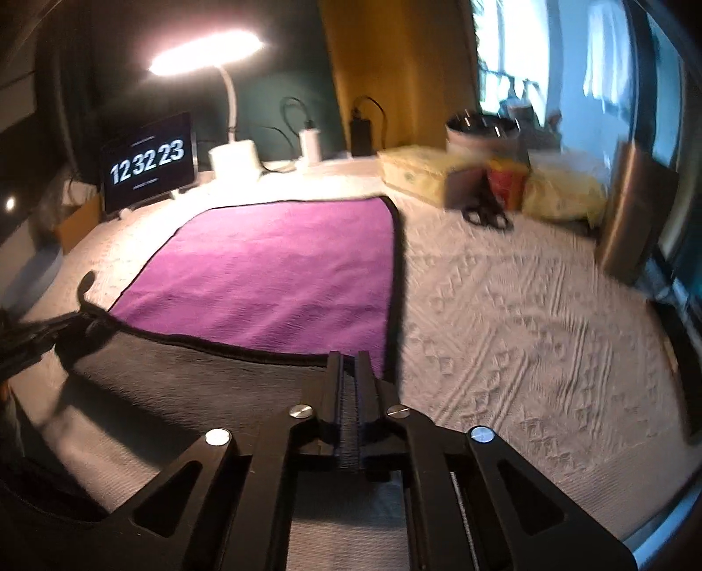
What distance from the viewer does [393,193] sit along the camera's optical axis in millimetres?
362

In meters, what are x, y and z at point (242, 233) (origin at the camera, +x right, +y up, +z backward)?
(-0.124, 0.062, -0.298)

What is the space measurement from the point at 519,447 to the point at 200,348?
21.6 centimetres

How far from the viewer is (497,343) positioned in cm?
16.7

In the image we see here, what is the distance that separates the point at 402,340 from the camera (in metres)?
0.179

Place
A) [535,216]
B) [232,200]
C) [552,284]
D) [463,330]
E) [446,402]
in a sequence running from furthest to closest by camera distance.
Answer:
[232,200] → [535,216] → [552,284] → [463,330] → [446,402]

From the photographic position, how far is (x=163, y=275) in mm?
250

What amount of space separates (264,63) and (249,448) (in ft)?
1.810

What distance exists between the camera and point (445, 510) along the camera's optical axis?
0.039 m

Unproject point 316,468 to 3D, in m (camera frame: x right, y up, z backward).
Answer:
(-0.009, -0.052, -0.065)

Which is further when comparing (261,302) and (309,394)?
(261,302)

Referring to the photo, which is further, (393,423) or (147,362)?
(147,362)

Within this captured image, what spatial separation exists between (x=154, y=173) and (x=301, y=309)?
0.506 metres

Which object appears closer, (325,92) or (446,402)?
(446,402)

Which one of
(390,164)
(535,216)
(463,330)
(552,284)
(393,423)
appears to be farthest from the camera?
(390,164)

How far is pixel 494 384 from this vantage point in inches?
5.65

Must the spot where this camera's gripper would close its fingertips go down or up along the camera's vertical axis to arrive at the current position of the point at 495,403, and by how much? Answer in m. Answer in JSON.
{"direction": "down", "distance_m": 0.033}

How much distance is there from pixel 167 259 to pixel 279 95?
0.359m

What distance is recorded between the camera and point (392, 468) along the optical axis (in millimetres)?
65

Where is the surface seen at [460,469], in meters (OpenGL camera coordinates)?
(0.033, -0.053, -0.061)

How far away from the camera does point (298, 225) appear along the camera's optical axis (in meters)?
0.299

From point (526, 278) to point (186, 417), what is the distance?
28.2 cm

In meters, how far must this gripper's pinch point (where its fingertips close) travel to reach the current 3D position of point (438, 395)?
0.062

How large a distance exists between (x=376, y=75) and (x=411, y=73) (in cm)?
6.7

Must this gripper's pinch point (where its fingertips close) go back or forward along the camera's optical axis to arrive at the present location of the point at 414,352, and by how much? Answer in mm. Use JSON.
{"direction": "forward", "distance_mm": 41}

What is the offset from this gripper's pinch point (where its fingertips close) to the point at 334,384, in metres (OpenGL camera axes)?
(-0.006, 0.003, 0.040)

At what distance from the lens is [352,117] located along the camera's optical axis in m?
0.389
